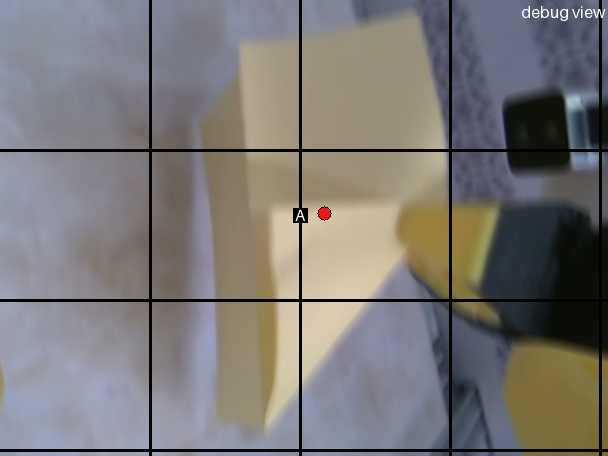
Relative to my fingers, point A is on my right.
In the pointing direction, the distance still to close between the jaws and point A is 108 millimetres.
